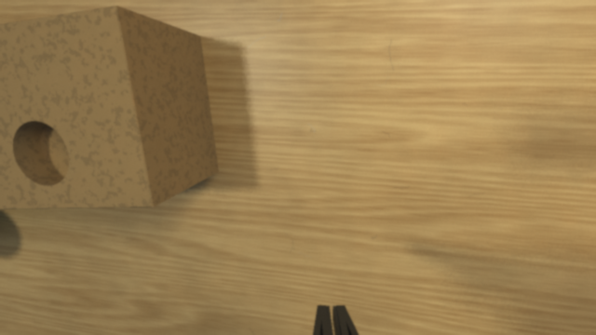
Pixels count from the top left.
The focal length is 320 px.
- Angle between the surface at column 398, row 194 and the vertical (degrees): 90
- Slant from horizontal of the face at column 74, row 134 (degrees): 0
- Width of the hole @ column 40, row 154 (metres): 0.029
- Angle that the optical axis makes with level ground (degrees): 73
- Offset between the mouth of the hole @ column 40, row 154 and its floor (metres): 0.013
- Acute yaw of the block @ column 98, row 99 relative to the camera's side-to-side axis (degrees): 5
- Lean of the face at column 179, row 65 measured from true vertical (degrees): 0
